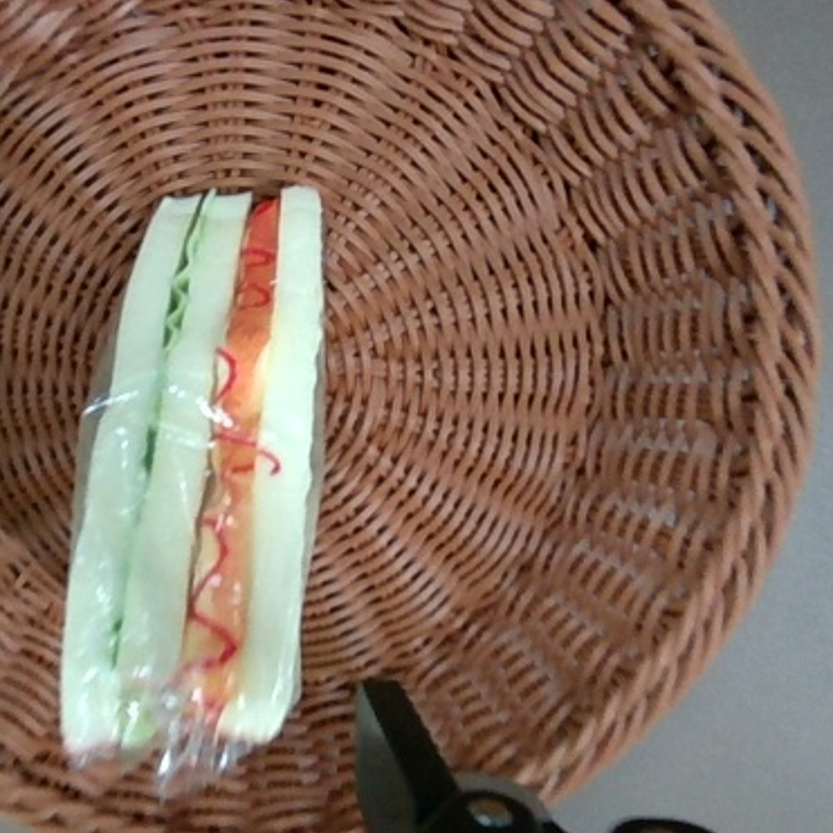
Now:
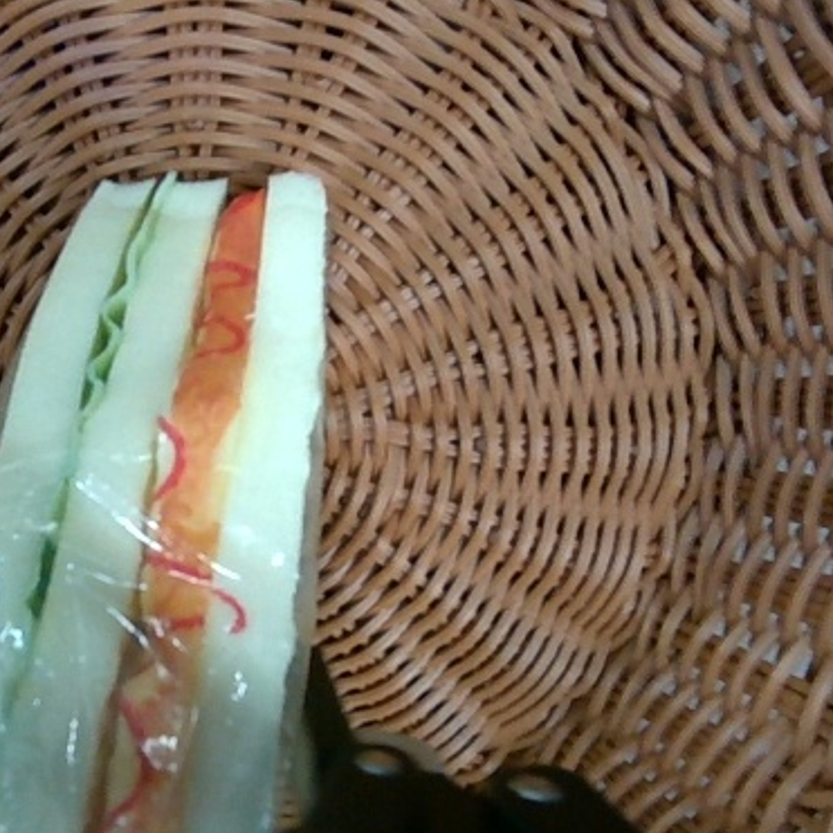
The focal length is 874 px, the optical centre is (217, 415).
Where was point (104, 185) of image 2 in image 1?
[166, 200]
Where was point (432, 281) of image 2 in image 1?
[398, 258]
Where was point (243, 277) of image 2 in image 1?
[266, 258]
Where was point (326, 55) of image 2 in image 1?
[317, 103]
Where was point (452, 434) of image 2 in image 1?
[417, 366]
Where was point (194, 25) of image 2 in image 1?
[223, 86]
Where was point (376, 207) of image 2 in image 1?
[356, 208]
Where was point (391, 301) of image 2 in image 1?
[370, 273]
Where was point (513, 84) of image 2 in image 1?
[449, 117]
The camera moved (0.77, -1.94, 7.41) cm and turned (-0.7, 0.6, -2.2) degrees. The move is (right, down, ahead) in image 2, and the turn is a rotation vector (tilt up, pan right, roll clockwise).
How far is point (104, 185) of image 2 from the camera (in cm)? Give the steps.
Match in image 1: (166, 200)
Lens distortion: small
Corrected for the turn = (166, 200) rotated by (0.7, -0.6, 2.2) degrees = (165, 187)
Shift in x = 165 - 104 = 61 px
Pixels from centre = 165 - 217 = -52 px
Depth = (focal length × move right - pixels from centre × move ahead) / shift = (874 × 0.77 - (-52) × 7.41) / 61 = (672.98 - (-385.32)) / 61 = 1058.3 / 61 = 17.3 cm
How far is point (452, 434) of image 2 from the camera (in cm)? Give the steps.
Match in image 1: (417, 366)
Lens distortion: small
Corrected for the turn = (417, 366) rotated by (0.7, -0.6, 2.2) degrees = (409, 363)
Shift in y = 363 - 434 = -71 px
Pixels from centre = 363 - 415 = -52 px
Depth = (focal length × move down - pixels from centre × move ahead) / shift = (874 × (-1.94) - (-52) × 7.41) / (-71) = (-1695.56 - (-385.32)) / (-71) = -1310.24 / (-71) = 18.5 cm
